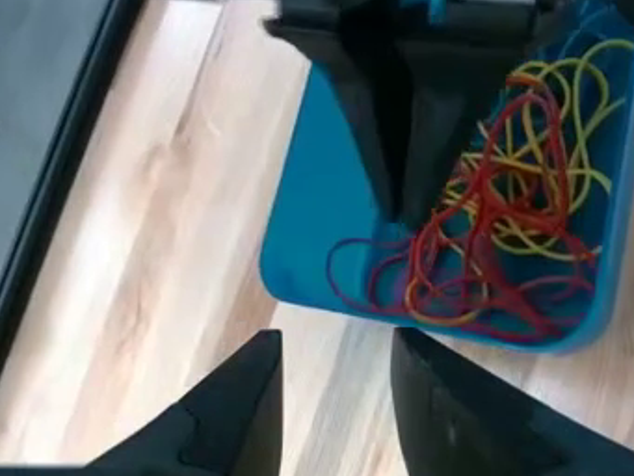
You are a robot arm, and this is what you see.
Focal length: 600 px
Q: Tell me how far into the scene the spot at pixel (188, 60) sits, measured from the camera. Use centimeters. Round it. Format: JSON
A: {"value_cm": 42}
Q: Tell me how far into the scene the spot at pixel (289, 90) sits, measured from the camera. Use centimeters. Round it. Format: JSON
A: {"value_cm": 36}
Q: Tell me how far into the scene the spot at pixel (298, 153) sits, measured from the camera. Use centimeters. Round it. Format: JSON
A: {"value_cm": 25}
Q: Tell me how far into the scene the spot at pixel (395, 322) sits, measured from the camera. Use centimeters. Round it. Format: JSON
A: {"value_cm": 25}
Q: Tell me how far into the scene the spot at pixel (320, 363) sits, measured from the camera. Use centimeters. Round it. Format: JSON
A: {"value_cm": 29}
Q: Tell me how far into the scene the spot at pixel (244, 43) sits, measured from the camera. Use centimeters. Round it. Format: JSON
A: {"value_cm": 39}
